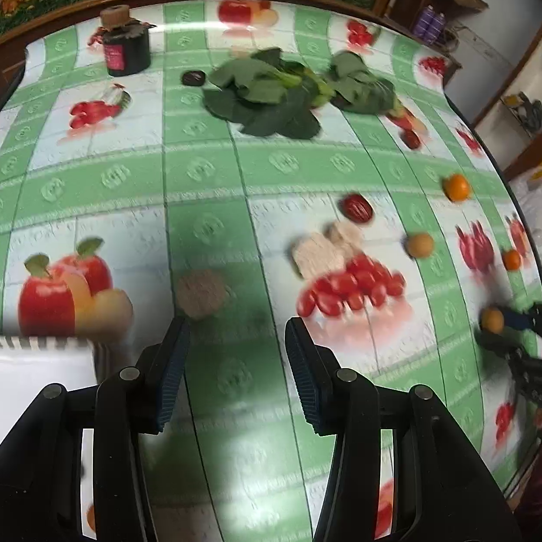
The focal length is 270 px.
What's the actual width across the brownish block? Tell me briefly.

I'd put it at 3.4 centimetres.

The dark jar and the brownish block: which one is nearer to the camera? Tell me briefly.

The brownish block is closest.

